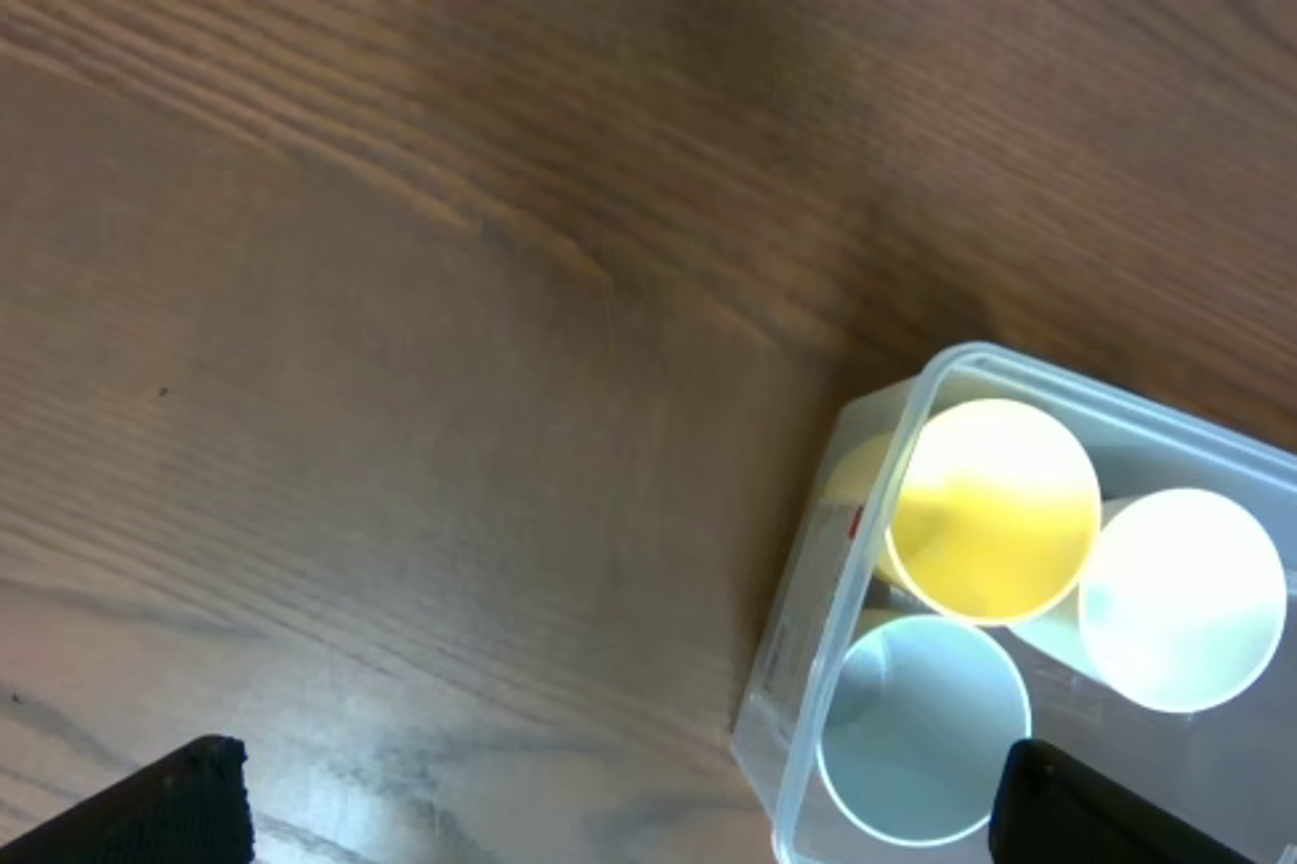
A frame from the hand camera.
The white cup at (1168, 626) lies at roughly 290 mm from the camera.
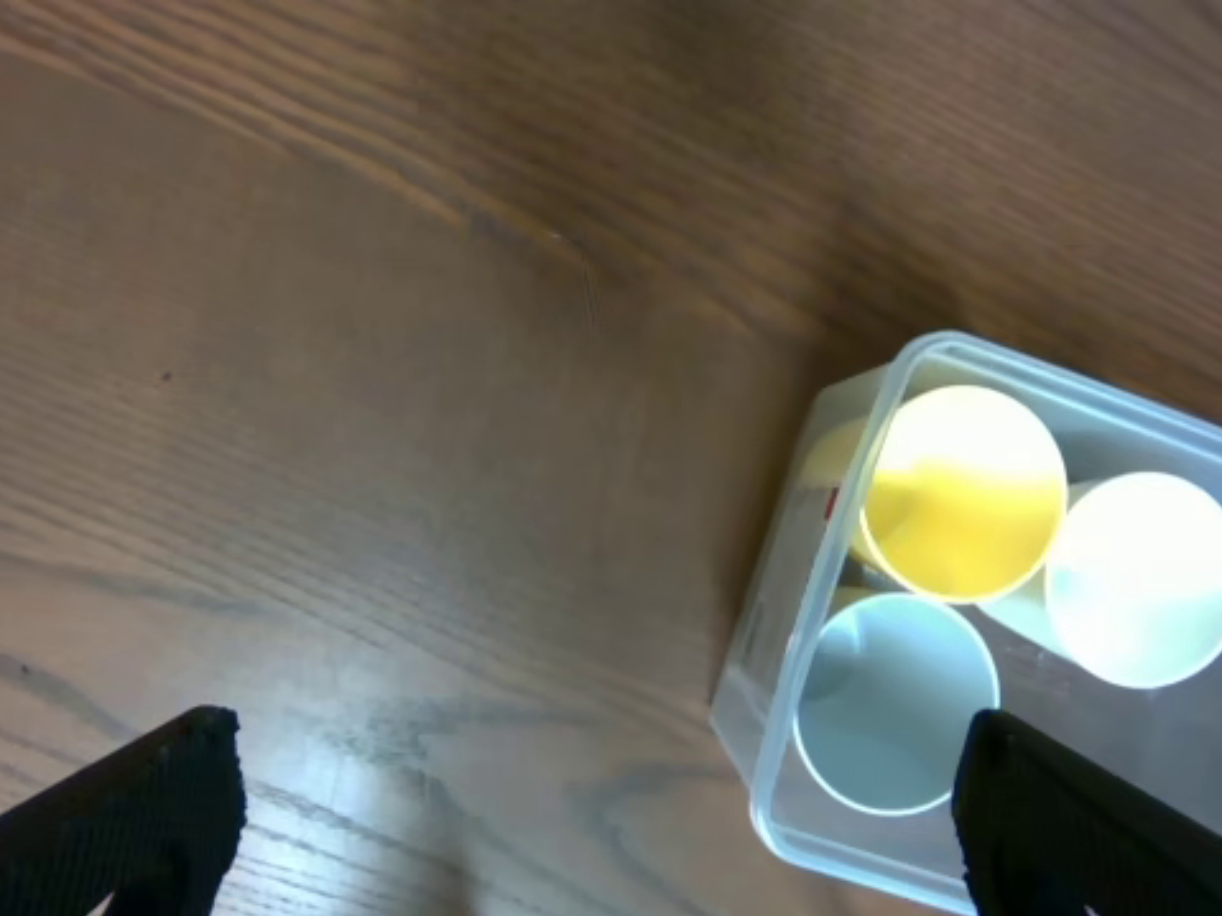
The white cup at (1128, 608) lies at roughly 290 mm from the camera.
